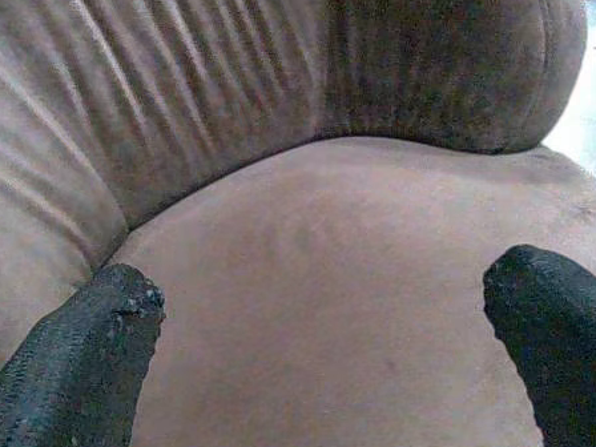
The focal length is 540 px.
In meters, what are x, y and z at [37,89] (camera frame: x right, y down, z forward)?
(-0.274, -0.140, 0.575)

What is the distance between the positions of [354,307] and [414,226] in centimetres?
14.4

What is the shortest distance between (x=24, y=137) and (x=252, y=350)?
1.036 ft

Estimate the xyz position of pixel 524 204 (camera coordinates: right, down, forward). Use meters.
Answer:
(0.276, -0.023, 0.673)

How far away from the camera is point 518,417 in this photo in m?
0.481

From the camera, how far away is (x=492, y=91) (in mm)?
714

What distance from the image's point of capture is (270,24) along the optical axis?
0.717 meters

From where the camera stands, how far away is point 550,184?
2.348 ft

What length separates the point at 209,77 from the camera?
2.292 feet

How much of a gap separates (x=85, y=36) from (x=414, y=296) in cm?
45.5

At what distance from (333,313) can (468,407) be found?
154mm

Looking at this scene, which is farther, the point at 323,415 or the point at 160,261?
the point at 160,261

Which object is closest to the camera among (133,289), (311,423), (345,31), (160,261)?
(133,289)

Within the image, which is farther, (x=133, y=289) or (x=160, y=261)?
(x=160, y=261)

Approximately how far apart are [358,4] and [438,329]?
1.435 ft

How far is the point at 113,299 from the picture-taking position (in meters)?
0.086

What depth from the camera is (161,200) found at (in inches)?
28.44

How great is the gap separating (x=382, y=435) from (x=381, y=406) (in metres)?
0.026

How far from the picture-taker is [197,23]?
0.677 metres

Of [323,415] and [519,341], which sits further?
[323,415]

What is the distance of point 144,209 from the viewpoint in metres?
0.710

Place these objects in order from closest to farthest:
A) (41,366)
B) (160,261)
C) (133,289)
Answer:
1. (41,366)
2. (133,289)
3. (160,261)

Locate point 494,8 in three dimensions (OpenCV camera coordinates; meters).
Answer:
(0.233, -0.255, 0.671)
